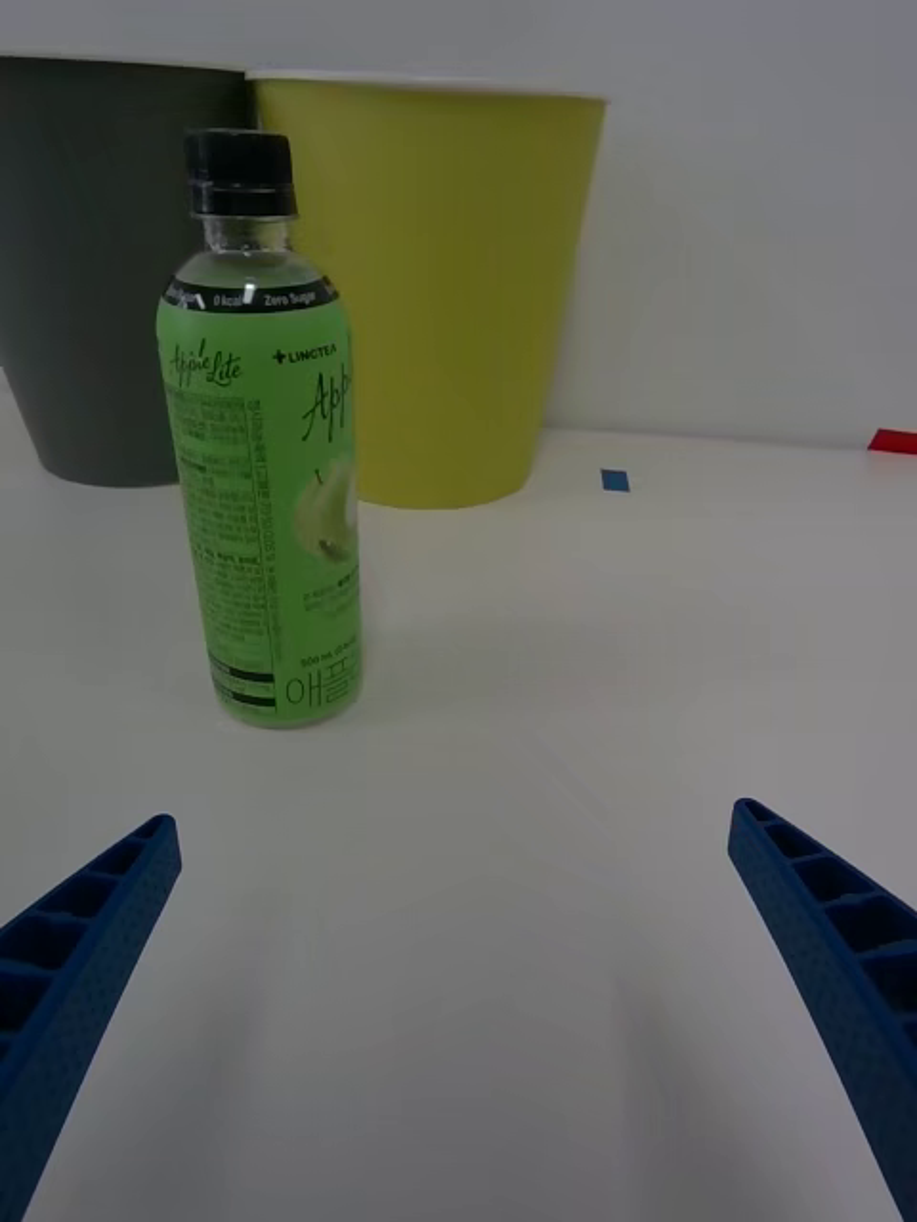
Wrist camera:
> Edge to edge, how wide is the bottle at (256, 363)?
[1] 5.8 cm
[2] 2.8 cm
[1]
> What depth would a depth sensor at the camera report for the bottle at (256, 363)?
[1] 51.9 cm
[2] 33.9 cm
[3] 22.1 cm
[3]
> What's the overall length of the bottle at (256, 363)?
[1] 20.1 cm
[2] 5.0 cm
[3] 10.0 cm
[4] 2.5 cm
[1]
